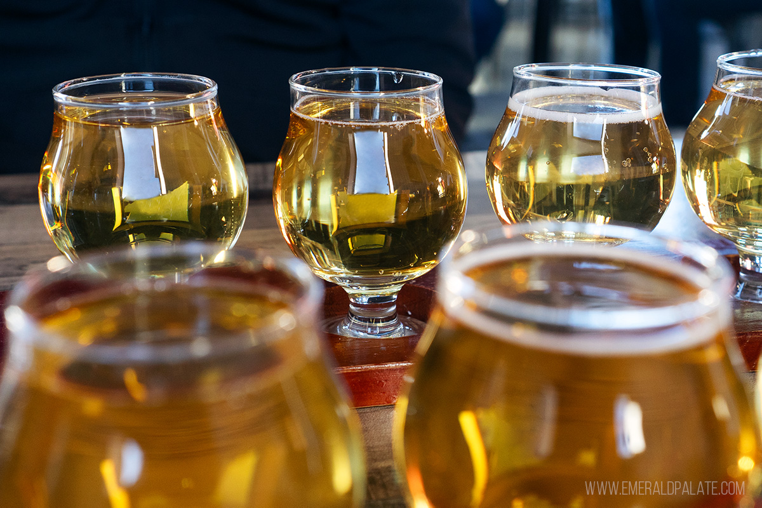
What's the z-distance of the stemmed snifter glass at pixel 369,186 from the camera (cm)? About 39.0cm
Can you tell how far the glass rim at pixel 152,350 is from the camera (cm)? About 23.9cm
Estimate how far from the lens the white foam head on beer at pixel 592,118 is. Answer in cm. About 41.5cm
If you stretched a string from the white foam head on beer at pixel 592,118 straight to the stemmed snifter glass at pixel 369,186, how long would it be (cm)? About 8.2cm
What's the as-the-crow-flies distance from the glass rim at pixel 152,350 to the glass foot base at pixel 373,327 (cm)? About 17.2cm
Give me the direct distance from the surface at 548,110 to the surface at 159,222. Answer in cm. About 13.5cm
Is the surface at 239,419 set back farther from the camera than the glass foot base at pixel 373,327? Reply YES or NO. NO
